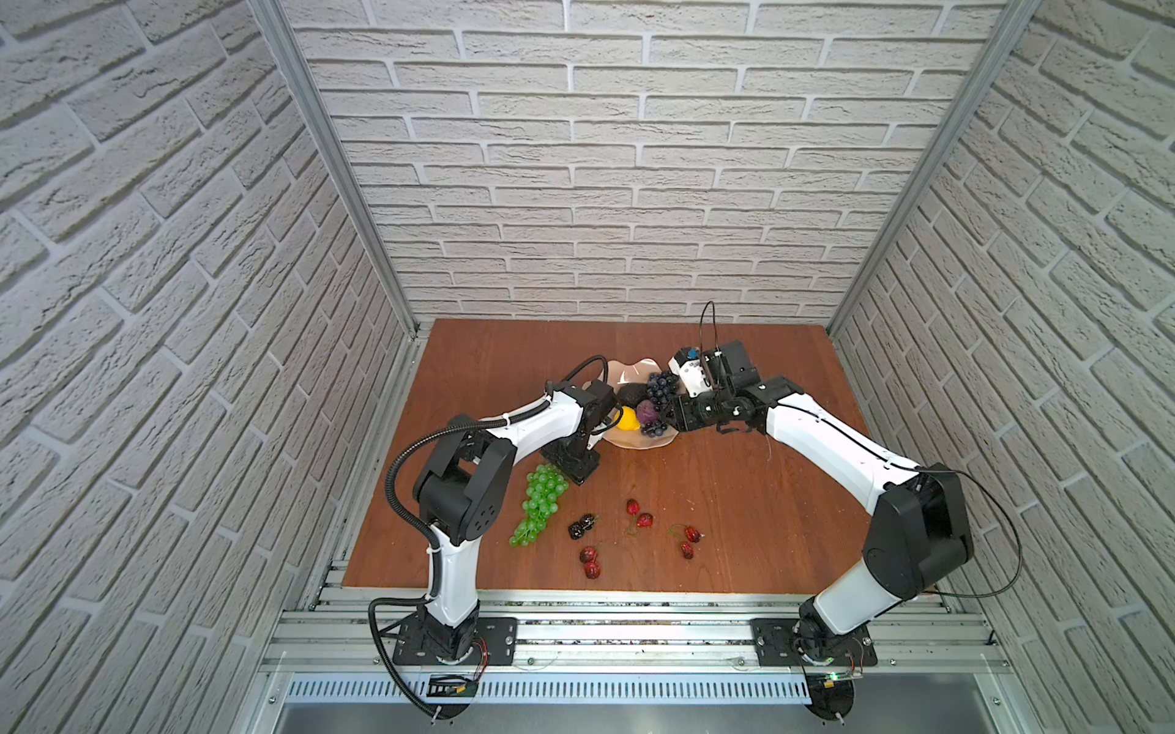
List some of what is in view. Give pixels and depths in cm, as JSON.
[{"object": "purple fake fig", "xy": [646, 411], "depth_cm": 100.1}, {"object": "black fake berry pair", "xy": [576, 530], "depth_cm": 86.0}, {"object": "aluminium front rail frame", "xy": [573, 649], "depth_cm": 74.8}]
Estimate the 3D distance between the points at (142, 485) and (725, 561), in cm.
87.7
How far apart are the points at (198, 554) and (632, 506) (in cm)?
67.8
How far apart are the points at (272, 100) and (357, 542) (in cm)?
79.8
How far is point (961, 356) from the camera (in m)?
0.839
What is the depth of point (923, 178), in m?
0.924
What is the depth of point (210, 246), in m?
0.613
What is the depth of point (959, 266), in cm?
84.6
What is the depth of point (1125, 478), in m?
0.573
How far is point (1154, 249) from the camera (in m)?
0.539
